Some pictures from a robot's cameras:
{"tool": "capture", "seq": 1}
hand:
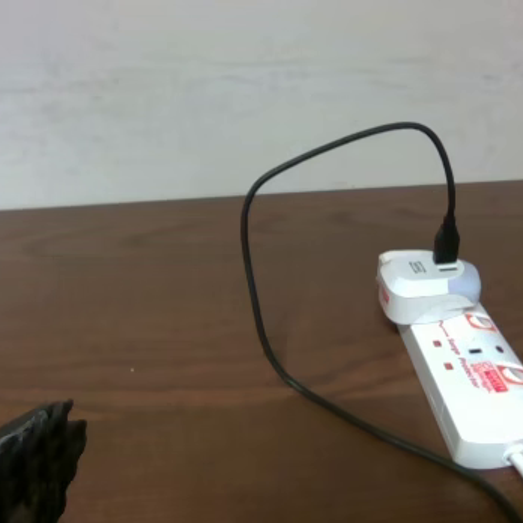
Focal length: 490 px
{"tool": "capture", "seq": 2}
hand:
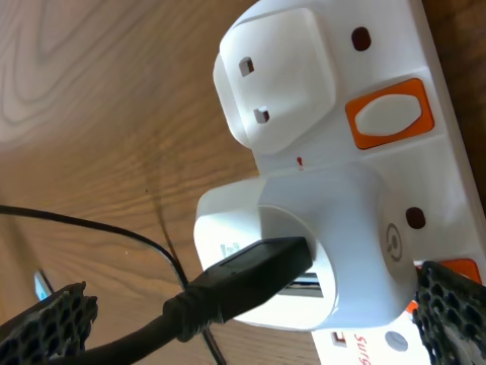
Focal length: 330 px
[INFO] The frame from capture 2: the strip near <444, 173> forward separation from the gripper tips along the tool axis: 1.4 centimeters.
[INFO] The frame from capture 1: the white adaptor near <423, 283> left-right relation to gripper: Right.
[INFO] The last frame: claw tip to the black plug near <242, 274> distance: 3.2 centimeters.
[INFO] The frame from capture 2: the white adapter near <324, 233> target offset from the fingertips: 2.1 centimeters to the right / 2.7 centimeters up / 0.5 centimeters back.
